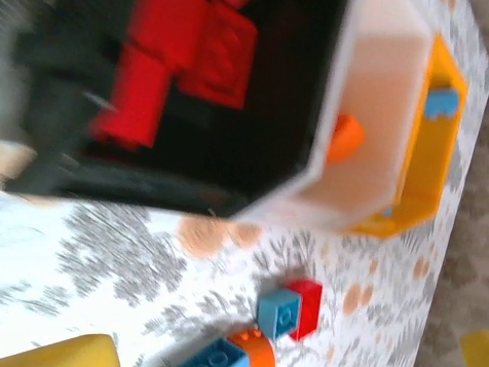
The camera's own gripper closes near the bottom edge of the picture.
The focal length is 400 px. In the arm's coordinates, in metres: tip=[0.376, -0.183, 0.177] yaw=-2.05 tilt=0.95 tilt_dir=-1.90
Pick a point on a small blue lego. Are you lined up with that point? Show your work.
Small blue lego: pixel (277, 315)
Going straight down, the gripper lands at: (29, 216)
Gap right in the image ≈ 0.149 m
Gap up in the image ≈ -0.131 m
Image right, in the arm's axes = (cos(yaw), sin(yaw)) = (cos(-2.05), sin(-2.05)) = (-0.461, -0.887)
Image up, in the arm's axes = (-sin(yaw), cos(yaw)) = (0.887, -0.461)
Move = gap right × image right + gap up × image up = 0.149 × (-0.461, -0.887) + (-0.131) × (0.887, -0.461) = (-0.185, -0.072) m
Goal = tip + move = (0.376, -0.183) + (-0.185, -0.072) = (0.191, -0.255) m
Length of the move = √((-0.185)² + (-0.072)²) = 0.199 m
Lined up (within 0.02 m)? 0.199 ≥ 0.02, so no
